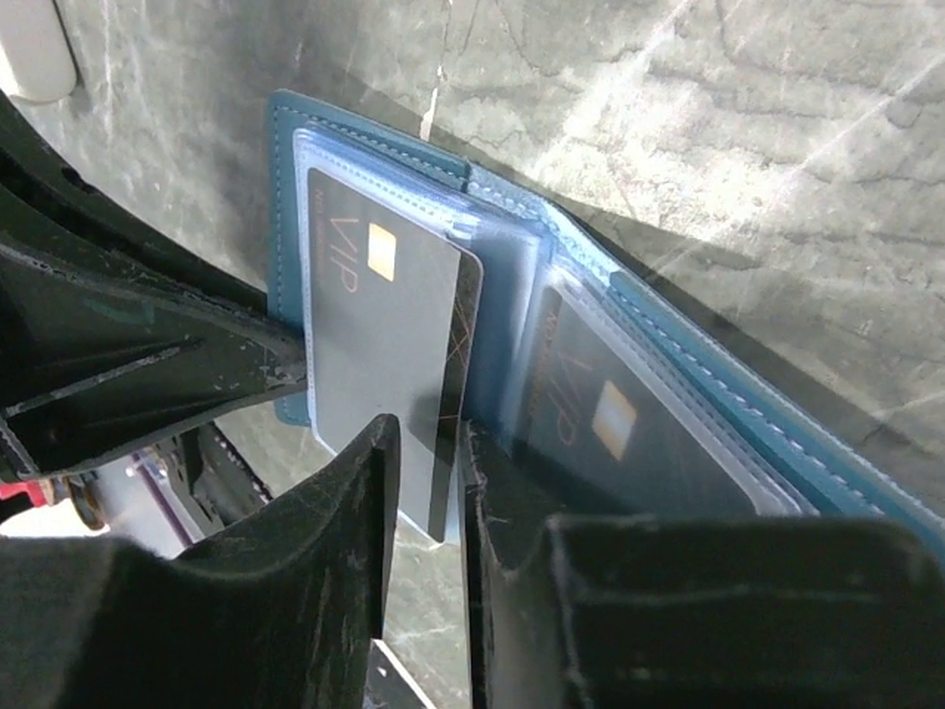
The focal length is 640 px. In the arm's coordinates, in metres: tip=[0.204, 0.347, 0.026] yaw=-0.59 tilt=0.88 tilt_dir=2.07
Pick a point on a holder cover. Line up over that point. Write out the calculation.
Holder cover: pixel (731, 392)
Where the gripper would land: (428, 431)
Gap right in the image ≈ 0.062 m
Gap up in the image ≈ 0.038 m
Image right, in the arm's axes = (cos(yaw), sin(yaw)) = (cos(-0.59), sin(-0.59)) = (0.831, -0.556)
Image up, in the arm's axes = (-sin(yaw), cos(yaw)) = (0.556, 0.831)
Move = gap right × image right + gap up × image up = 0.062 × (0.831, -0.556) + 0.038 × (0.556, 0.831) = (0.073, -0.003) m
New position = tip + move = (0.204, 0.347) + (0.073, -0.003) = (0.277, 0.344) m
Distance to move = √(0.073² + (-0.003)²) = 0.073 m
Lined up before moving (within 0.02 m)? 0.073 ≥ 0.02, so no
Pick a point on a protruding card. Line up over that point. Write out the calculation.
Protruding card: pixel (384, 325)
Where the gripper would land: (428, 431)
Gap right in the image ≈ -0.013 m
Gap up in the image ≈ 0.024 m
Image right, in the arm's axes = (cos(yaw), sin(yaw)) = (cos(-0.59), sin(-0.59)) = (0.831, -0.556)
Image up, in the arm's axes = (-sin(yaw), cos(yaw)) = (0.556, 0.831)
Move = gap right × image right + gap up × image up = -0.013 × (0.831, -0.556) + 0.024 × (0.556, 0.831) = (0.003, 0.027) m
New position = tip + move = (0.204, 0.347) + (0.003, 0.027) = (0.207, 0.374) m
Distance to move = √(0.003² + 0.027²) = 0.027 m
Lined up before moving (within 0.02 m)? 0.027 ≥ 0.02, so no
